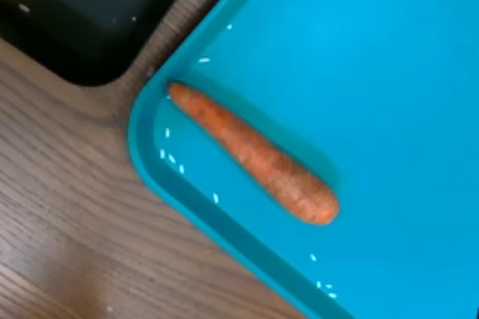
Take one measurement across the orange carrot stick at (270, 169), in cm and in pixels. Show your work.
Physical size ≈ 12.3 cm
Edges: (169, 90), (333, 218)
Size in the image = √((333 − 169)² + (218 − 90)²) = 208 px
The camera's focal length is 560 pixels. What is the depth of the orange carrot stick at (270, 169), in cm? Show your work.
Distance from the camera = focal length × physical size / size in the image = 560 × 12.3 / 208 = 33.1 cm
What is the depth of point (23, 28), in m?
0.309
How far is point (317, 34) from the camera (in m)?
0.328
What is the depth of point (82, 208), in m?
0.344
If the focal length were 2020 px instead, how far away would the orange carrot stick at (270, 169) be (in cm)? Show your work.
Distance from the camera = focal length × physical size / size in the image = 2020 × 12.3 / 208 = 119.5 cm
